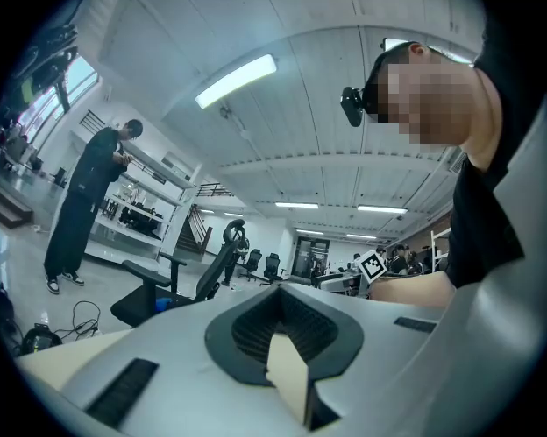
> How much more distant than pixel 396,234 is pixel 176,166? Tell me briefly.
About 311 centimetres further away.
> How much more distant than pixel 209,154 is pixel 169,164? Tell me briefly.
About 393 centimetres further away.
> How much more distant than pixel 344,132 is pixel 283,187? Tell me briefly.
About 201 centimetres further away.
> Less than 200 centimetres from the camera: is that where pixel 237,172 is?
No.
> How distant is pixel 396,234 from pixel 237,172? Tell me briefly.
Roughly 613 centimetres in a straight line.
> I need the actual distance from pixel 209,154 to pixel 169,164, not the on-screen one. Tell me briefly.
About 665 centimetres.
